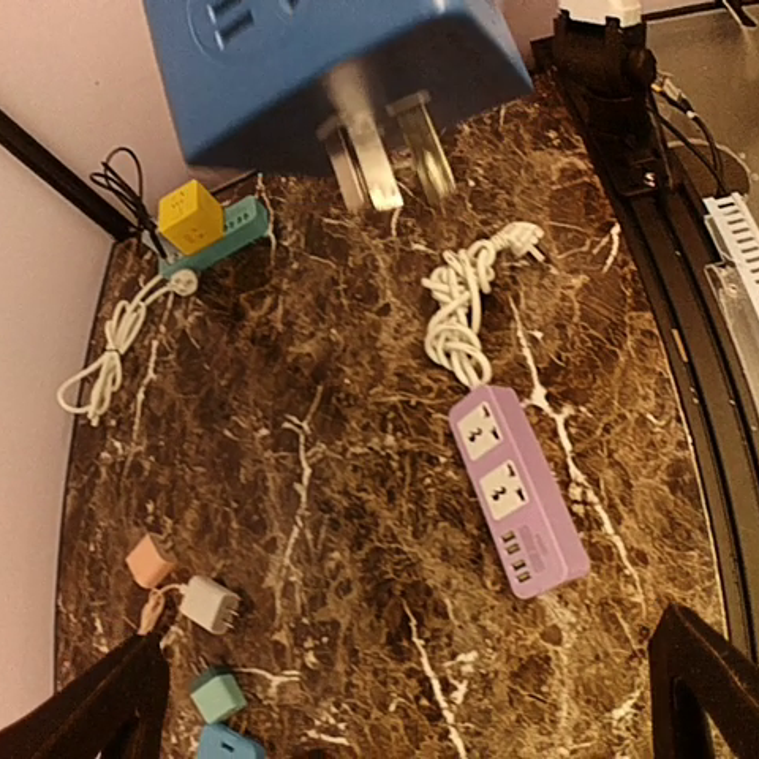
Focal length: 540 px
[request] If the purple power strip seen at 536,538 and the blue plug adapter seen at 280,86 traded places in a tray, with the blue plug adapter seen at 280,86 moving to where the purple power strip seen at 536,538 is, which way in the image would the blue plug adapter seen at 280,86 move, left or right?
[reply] right
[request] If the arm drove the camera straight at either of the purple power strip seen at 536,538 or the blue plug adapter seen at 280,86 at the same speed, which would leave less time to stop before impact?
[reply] the blue plug adapter
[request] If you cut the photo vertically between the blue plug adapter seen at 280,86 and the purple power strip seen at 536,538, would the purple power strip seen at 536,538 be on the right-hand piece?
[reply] yes
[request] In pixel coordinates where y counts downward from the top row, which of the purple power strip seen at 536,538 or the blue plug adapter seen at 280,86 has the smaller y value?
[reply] the blue plug adapter
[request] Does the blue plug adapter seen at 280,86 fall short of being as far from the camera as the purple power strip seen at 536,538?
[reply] yes
